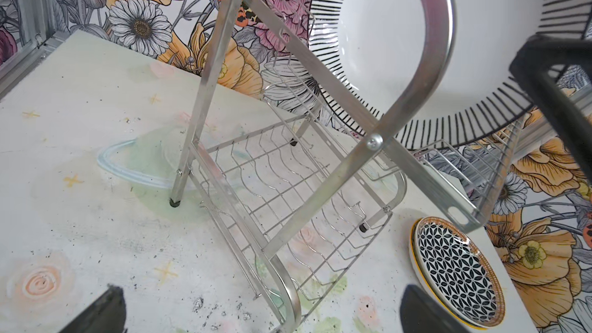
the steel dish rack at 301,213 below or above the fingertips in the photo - Above
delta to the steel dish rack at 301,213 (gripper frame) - Right 3.2 cm / down 6.4 cm / forward 12.3 cm
